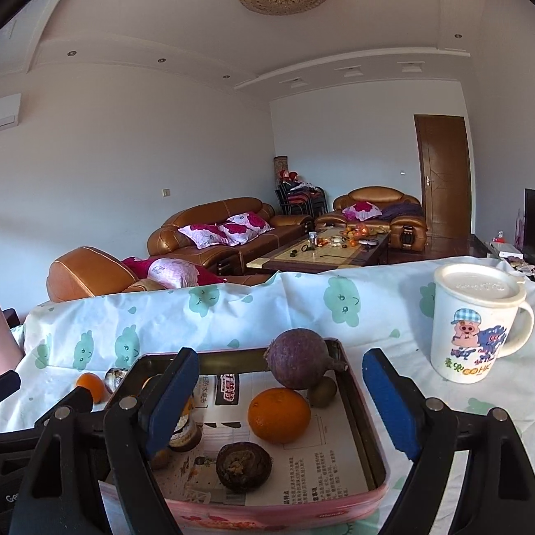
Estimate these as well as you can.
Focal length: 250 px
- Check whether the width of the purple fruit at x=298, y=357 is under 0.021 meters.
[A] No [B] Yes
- A
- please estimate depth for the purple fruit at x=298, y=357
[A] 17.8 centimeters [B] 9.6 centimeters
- A
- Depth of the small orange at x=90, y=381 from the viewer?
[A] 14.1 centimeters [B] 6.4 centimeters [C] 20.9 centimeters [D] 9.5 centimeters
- C
